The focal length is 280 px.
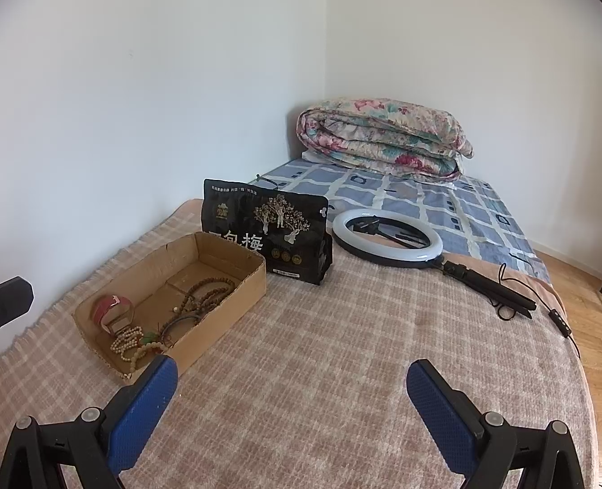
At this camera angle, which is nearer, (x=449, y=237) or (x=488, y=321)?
(x=488, y=321)

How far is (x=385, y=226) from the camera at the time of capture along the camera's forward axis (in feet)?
2.204

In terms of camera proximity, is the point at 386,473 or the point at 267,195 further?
the point at 267,195

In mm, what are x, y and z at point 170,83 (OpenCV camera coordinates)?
(-304, -399, 534)

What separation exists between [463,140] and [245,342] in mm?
1085

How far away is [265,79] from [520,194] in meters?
1.517

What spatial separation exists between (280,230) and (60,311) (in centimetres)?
43.2

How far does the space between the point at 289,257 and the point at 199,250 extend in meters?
0.171

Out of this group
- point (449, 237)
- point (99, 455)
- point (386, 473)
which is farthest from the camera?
point (449, 237)

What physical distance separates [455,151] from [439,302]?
81.9cm

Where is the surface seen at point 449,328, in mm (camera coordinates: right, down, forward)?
(233, 123, 372)

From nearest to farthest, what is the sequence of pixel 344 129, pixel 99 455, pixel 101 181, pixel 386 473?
1. pixel 99 455
2. pixel 386 473
3. pixel 101 181
4. pixel 344 129

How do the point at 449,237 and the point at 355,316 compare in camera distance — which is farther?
the point at 449,237

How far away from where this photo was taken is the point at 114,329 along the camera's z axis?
0.316 meters

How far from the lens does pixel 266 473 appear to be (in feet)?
0.642

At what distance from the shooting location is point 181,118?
0.607 meters

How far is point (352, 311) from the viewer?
0.402 metres

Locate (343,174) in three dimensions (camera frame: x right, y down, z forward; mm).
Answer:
(169, -280, 1069)

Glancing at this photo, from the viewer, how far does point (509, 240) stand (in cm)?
70.6

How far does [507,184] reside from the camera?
128.5cm

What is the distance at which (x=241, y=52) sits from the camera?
0.729 metres

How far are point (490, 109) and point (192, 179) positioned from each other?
154.0cm

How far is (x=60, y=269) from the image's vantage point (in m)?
0.381
